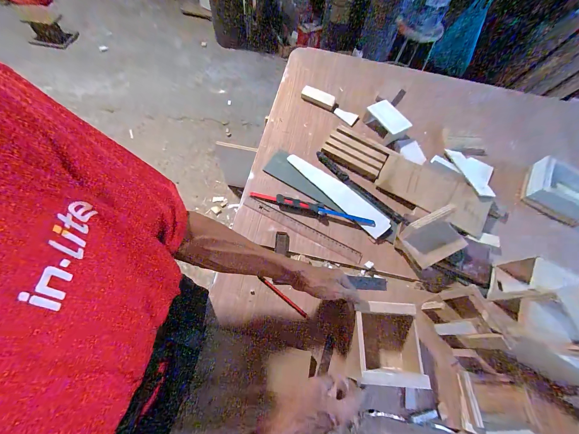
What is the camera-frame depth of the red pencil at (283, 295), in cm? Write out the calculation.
Opposite edges: (259, 276), (308, 318)
Real size parallel to the image plane ≈ 13.5 cm
Apparent size = √((308 - 259)² + (318 - 276)²) = 65 px
Focal length ≈ 250 px
Depth = focal length × real size / apparent size = 250 × 13.5 / 65 = 51.9 cm
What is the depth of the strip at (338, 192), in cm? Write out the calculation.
Opposite edges: (290, 154), (384, 233)
Real size parallel to the image plane ≈ 31.5 cm
Apparent size = √((384 - 290)² + (233 - 154)²) = 123 px
Depth = focal length × real size / apparent size = 250 × 31.5 / 123 = 64.0 cm
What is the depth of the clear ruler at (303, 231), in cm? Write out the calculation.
Opposite edges: (249, 196), (361, 255)
Real size parallel to the image plane ≈ 30.4 cm
Apparent size = √((361 - 249)² + (255 - 196)²) = 127 px
Depth = focal length × real size / apparent size = 250 × 30.4 / 127 = 59.8 cm
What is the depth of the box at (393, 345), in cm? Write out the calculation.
Opposite edges: (389, 302), (389, 387)
Real size parallel to the image plane ≈ 15.4 cm
Apparent size = 387 - 302 = 85 px
Depth = focal length × real size / apparent size = 250 × 15.4 / 85 = 45.3 cm
